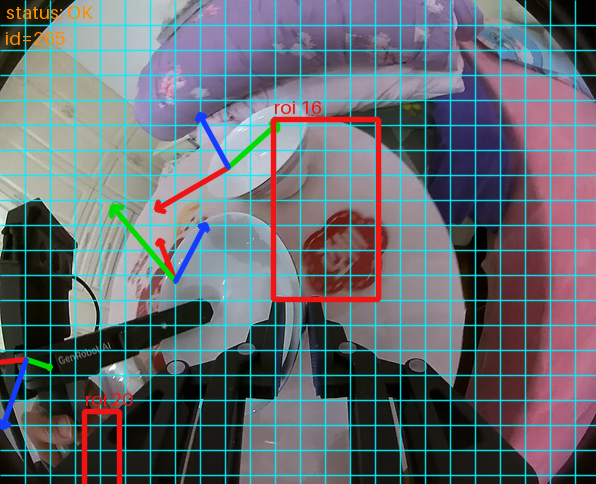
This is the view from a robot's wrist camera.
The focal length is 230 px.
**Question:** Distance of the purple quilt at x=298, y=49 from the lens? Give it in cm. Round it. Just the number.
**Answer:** 31

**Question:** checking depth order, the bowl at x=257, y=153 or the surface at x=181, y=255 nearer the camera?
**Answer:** surface at x=181, y=255

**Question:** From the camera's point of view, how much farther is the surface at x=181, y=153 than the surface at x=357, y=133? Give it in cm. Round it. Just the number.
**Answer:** 113

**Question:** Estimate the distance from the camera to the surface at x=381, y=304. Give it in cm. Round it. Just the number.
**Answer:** 15

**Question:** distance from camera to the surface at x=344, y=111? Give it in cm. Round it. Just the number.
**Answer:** 50

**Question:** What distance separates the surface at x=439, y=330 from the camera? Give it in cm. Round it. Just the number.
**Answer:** 12

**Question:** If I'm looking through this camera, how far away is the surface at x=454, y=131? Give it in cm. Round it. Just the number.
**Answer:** 32

